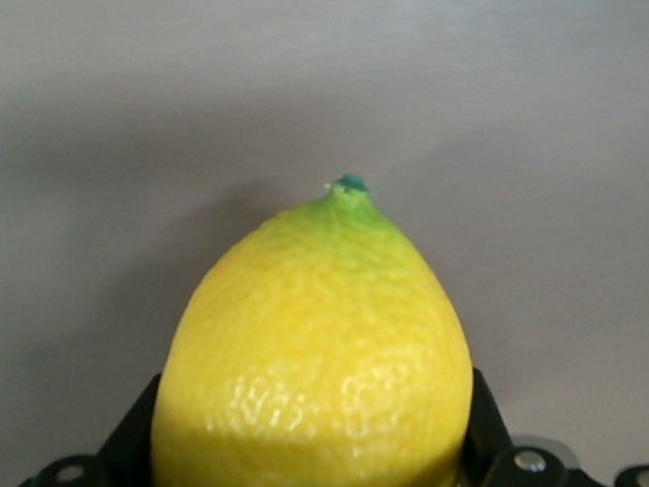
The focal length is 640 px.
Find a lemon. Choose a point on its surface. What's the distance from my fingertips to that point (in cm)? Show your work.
Where the fingertips would meet: pixel (318, 393), depth ≈ 16.4 cm
Lemon: pixel (314, 401), depth ≈ 10.1 cm
Forward = object depth - fingertip depth = 10.1 - 16.4 = -6.3 cm
Right of the fingertips ≈ 0.3 cm
Down from the fingertips ≈ -2.1 cm
Distance = sqrt(forward^2 + right^2 + down^2) = sqrt((-6.3)^2 + 0.3^2 + (-2.1)^2) = 6.6 cm
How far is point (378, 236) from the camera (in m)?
0.125
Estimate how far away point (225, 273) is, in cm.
12.1
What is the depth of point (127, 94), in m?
0.178
